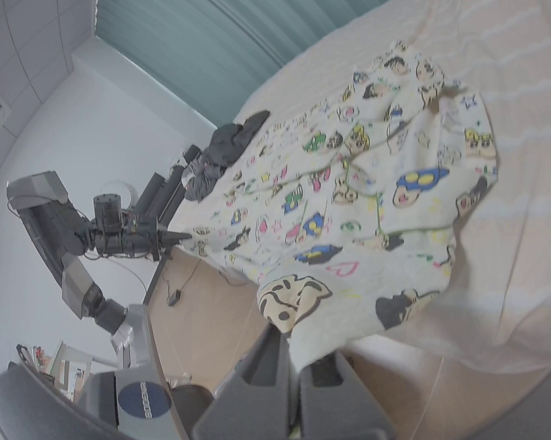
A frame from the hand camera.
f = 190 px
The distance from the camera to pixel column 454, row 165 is 0.14 metres.
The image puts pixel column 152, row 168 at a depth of 2.40 metres.
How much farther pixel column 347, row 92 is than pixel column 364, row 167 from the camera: 0.10 metres.
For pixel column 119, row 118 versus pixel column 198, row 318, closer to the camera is pixel column 198, row 318.
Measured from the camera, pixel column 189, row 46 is 1.53 metres away.
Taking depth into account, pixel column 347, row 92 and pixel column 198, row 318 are 1.48 metres apart.
